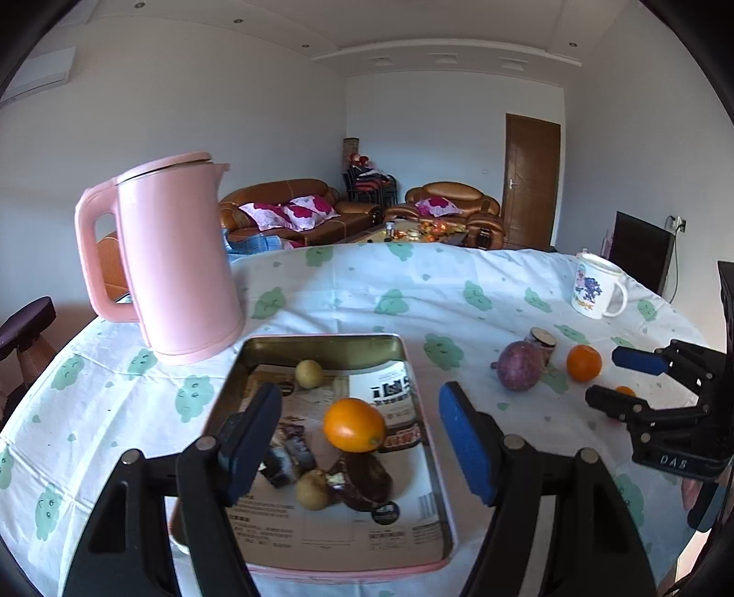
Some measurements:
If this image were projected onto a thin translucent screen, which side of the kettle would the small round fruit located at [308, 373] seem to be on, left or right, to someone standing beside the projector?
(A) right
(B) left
A
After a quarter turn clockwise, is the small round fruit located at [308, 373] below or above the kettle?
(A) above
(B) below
B
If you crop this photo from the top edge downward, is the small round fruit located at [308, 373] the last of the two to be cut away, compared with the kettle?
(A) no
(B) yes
B
